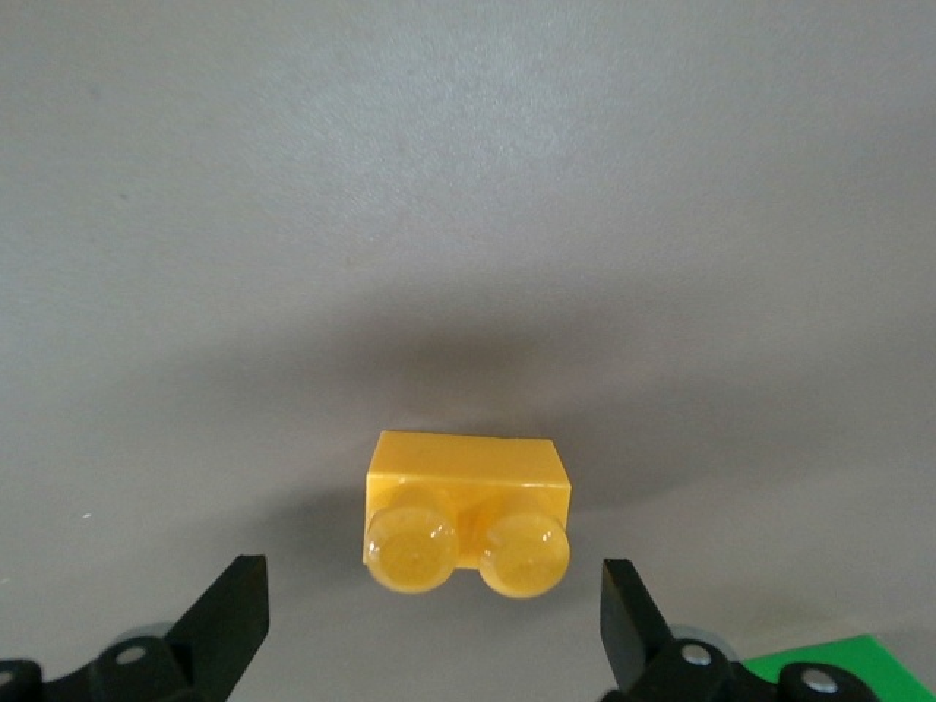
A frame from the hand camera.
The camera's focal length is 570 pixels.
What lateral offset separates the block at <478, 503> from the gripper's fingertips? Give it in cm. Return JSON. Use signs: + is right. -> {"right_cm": 1.2}
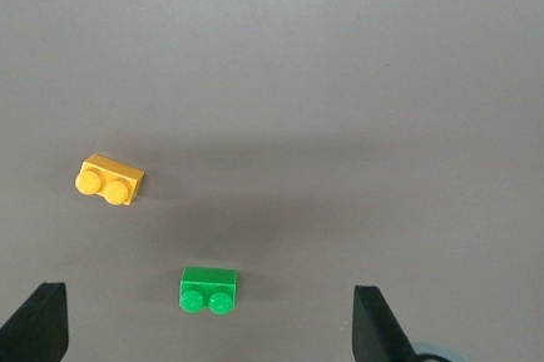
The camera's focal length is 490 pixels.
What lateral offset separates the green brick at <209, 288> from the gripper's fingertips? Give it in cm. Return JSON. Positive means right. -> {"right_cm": -2.8}
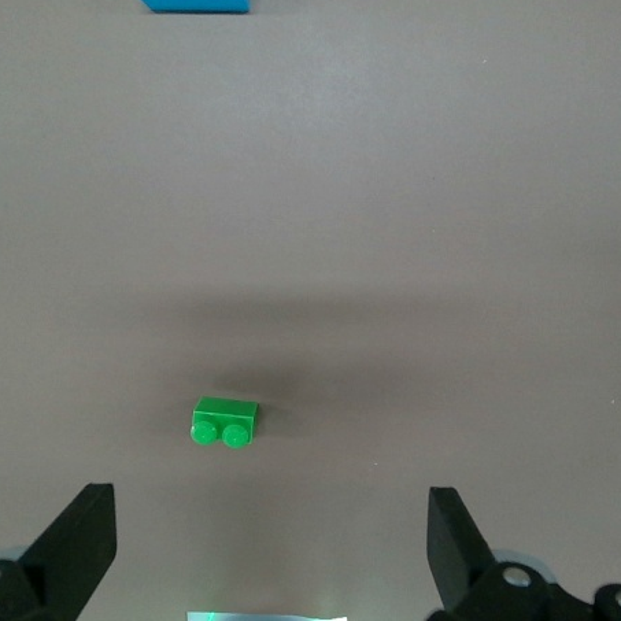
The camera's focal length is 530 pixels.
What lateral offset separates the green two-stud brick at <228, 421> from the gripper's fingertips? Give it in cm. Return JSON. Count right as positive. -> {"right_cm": -7.1}
